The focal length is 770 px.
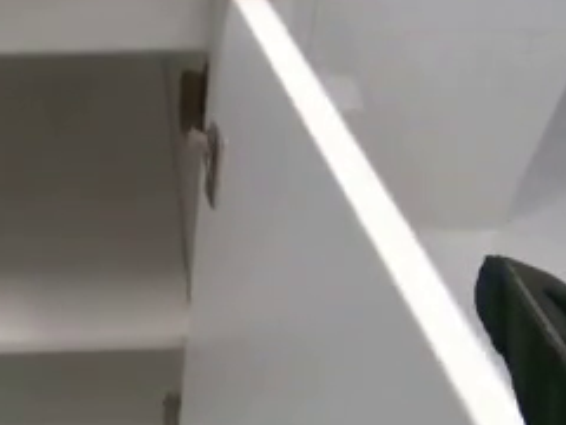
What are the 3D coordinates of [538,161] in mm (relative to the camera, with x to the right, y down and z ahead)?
(452, -87, 1544)

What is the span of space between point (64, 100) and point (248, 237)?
0.48m

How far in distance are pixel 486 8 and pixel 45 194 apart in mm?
707

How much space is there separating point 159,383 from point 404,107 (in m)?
0.61

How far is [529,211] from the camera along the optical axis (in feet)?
4.77

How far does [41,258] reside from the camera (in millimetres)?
715

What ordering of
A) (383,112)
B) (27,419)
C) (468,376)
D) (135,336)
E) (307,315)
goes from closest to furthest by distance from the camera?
(468,376), (307,315), (135,336), (27,419), (383,112)

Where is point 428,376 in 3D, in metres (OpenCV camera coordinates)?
(0.050, 0.059, 0.287)

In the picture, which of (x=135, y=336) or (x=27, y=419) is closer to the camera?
(x=135, y=336)

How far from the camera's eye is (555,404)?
0.361 feet

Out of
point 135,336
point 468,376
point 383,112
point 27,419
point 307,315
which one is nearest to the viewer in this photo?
point 468,376

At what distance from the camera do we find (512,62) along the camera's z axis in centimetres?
125.9

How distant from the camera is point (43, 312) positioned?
0.68m

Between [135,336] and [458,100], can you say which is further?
[458,100]

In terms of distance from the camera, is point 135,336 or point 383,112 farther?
point 383,112

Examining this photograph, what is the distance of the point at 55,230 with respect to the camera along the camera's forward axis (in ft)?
2.43

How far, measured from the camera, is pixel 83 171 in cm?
80.2

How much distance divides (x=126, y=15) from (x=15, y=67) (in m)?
0.50

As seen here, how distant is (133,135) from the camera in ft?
2.77

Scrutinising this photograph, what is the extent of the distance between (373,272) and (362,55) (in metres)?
0.90

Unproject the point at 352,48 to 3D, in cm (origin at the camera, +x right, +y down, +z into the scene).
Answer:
(9.0, -23.2, 117.4)

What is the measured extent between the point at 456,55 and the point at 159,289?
69.2 cm

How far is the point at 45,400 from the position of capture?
2.909 ft
